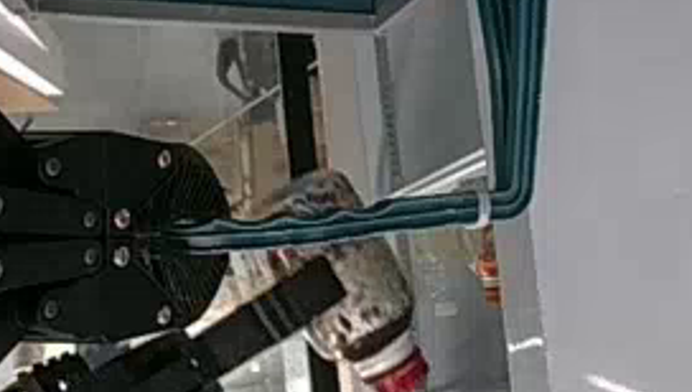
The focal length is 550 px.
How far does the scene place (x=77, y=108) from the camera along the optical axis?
82.9cm

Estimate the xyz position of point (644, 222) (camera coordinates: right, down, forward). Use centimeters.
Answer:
(17.0, 1.5, 29.6)

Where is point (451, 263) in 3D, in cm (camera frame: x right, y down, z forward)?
(15.0, 9.5, 76.4)

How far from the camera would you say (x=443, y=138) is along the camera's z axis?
28.24 inches

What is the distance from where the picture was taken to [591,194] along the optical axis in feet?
0.966

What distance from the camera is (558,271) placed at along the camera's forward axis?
11.22 inches

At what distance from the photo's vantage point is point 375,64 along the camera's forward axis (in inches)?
33.26

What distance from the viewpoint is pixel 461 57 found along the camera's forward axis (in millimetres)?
683

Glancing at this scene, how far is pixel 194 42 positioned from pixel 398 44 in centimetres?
30.2

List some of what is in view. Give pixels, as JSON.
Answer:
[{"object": "basket handle", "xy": [400, 215]}]

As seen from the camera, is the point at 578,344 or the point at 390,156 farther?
the point at 390,156

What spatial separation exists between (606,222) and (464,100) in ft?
1.335

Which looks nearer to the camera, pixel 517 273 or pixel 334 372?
pixel 517 273

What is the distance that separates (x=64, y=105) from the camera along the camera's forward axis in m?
0.827

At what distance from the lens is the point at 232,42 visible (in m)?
0.869

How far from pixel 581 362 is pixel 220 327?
0.192 m

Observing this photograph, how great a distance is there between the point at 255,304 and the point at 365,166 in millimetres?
566

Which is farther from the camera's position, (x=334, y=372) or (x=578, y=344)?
(x=334, y=372)
